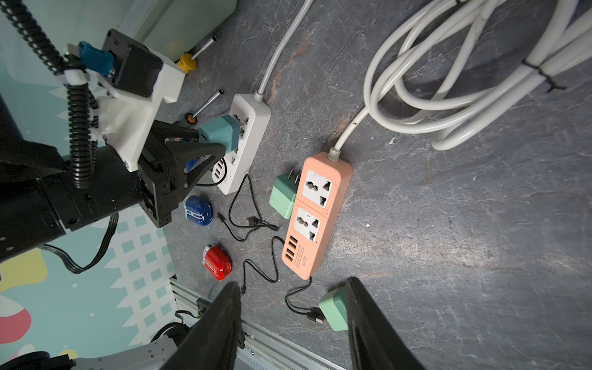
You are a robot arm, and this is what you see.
Q1. Distance, the point at (155, 68) to the point at (421, 186)? Report lengths in inches.
A1. 10.0

Q2. How far would I have to move to get from the point at (125, 288) to the point at (275, 124) in a straight line? Report lengths in inches.
A2. 29.1

Q3. Need depth of the point at (155, 68) from the camera. Report lengths in inches.
A3. 6.4

